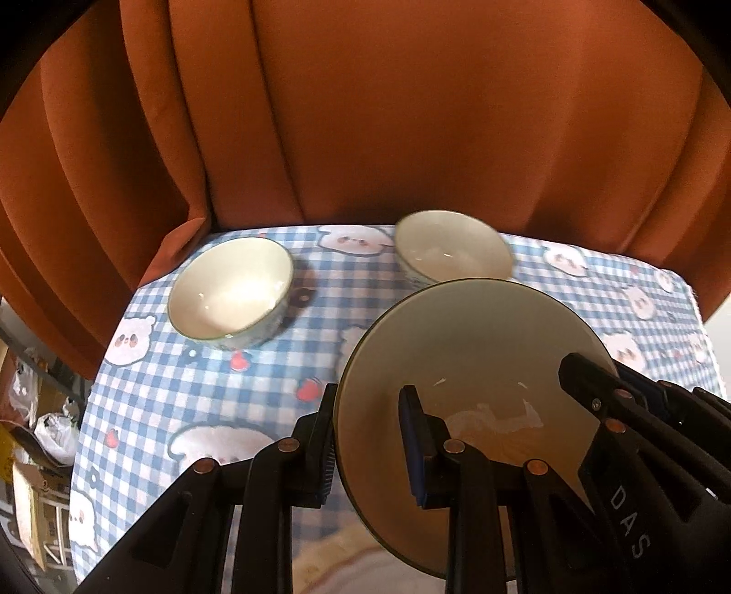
- Of the spot at pixel (x=335, y=547) and the spot at pixel (x=214, y=464), which sits deeper in the scene?
(A) the spot at pixel (x=214, y=464) (B) the spot at pixel (x=335, y=547)
- B
- please estimate depth for the white plate at pixel (x=480, y=347)
(A) 47.8 cm (B) 24.5 cm (C) 12.6 cm
- C
- What's the spatial distance between the spot at pixel (x=335, y=547) and the white plate at pixel (x=480, y=347)?
(A) 10.1 cm (B) 6.8 cm (C) 15.1 cm
- C
- From the camera's viewpoint, is the spot at pixel (x=528, y=437) closer in than the spot at pixel (x=296, y=215)?
(A) No (B) Yes
- B
